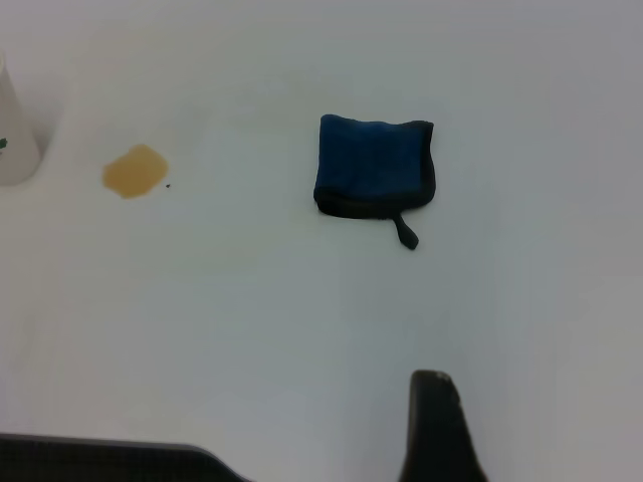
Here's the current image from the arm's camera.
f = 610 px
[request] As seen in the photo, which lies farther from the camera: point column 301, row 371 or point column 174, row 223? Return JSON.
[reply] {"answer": "point column 174, row 223"}
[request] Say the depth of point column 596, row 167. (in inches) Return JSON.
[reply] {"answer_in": 23.0}
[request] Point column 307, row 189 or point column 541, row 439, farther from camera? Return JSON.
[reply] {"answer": "point column 307, row 189"}
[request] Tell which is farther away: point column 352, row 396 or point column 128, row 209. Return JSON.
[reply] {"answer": "point column 128, row 209"}
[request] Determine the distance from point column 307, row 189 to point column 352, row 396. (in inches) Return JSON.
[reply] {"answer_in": 8.2}
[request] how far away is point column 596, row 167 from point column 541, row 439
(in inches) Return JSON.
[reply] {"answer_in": 10.9}
